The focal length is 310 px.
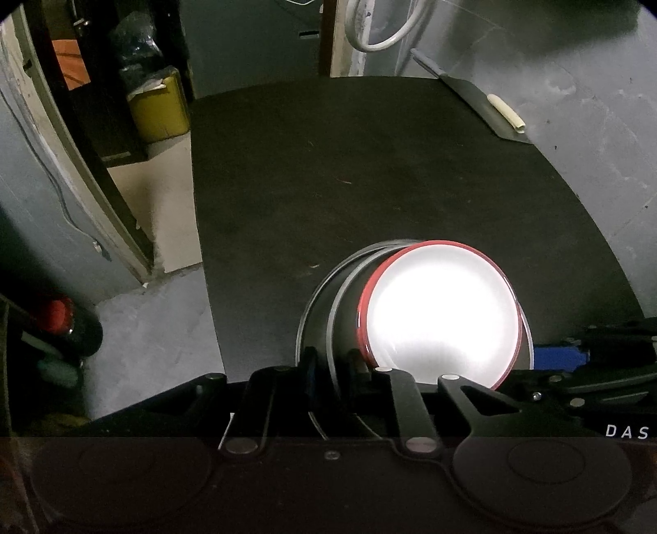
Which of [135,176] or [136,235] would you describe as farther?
[135,176]

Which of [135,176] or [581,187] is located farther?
[135,176]

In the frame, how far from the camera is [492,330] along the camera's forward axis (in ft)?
0.49

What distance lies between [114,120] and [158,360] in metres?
1.13

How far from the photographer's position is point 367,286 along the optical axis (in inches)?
6.11

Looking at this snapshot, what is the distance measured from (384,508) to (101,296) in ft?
4.18

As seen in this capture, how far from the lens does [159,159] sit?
4.315ft

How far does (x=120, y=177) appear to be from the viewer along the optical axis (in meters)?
1.25

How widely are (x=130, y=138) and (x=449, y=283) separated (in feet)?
5.30

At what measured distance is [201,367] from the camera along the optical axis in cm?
90.7

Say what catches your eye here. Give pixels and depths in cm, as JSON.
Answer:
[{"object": "black table", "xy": [370, 173], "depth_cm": 29.6}, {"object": "red-rimmed bowl", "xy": [439, 316], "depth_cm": 15.8}]

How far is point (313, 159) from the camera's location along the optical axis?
297 millimetres

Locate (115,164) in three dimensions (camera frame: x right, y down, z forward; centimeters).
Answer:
(-118.0, -64.7, 126.9)

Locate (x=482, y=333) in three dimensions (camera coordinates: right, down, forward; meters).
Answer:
(0.082, 0.028, 0.151)

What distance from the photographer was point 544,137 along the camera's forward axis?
0.35 meters

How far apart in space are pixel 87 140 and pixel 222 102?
0.62m

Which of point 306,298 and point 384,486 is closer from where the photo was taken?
point 384,486

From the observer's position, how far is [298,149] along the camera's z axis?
304mm
